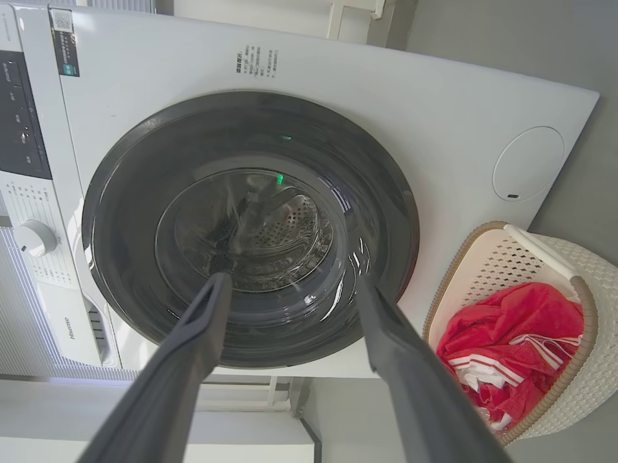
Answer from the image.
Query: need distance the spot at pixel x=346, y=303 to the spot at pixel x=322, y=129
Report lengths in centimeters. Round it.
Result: 28 cm
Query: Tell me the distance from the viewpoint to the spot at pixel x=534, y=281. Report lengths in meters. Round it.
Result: 0.50 m
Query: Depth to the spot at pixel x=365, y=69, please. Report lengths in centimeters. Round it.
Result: 36 cm
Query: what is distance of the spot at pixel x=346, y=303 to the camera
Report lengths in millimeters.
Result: 505 mm
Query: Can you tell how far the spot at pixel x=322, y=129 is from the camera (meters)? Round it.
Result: 0.34 m
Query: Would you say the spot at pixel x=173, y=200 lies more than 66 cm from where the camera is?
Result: No
